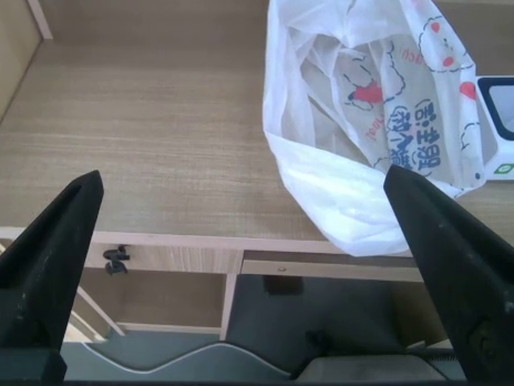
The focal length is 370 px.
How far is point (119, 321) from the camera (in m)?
0.92
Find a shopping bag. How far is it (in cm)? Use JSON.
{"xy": [353, 112], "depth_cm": 49.3}
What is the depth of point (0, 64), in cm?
47.3
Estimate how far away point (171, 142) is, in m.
0.46
